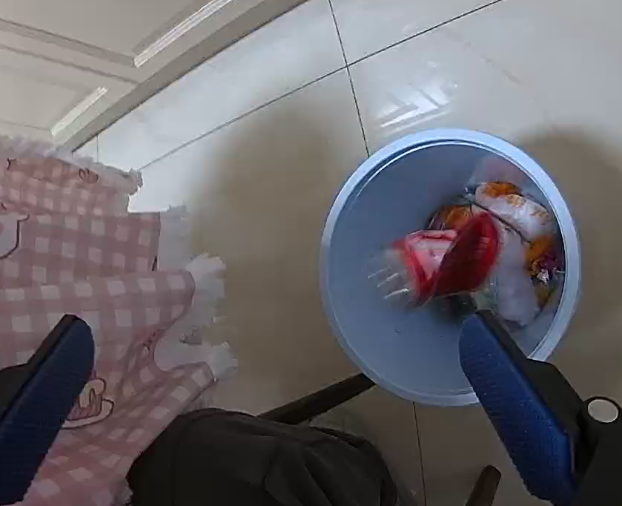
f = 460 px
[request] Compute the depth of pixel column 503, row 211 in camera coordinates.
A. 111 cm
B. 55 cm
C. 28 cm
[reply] B
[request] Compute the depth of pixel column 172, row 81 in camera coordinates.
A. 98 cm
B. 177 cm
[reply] A
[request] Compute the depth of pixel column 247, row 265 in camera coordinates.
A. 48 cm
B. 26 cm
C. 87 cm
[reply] C
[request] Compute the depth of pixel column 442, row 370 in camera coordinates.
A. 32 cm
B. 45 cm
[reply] B
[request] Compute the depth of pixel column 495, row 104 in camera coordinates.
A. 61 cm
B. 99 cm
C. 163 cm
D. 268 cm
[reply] A
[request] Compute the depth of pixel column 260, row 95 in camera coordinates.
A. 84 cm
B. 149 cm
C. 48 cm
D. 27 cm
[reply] A
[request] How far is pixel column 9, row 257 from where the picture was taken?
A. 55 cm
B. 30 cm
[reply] B
